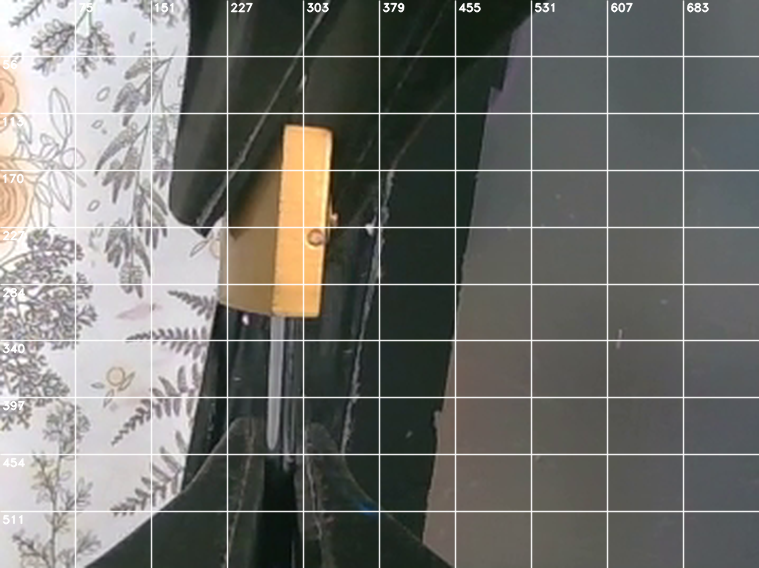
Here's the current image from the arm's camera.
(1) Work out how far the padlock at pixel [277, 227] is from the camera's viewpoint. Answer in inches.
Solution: 4.5 inches
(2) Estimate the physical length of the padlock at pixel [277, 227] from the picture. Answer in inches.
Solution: 1.0 inches
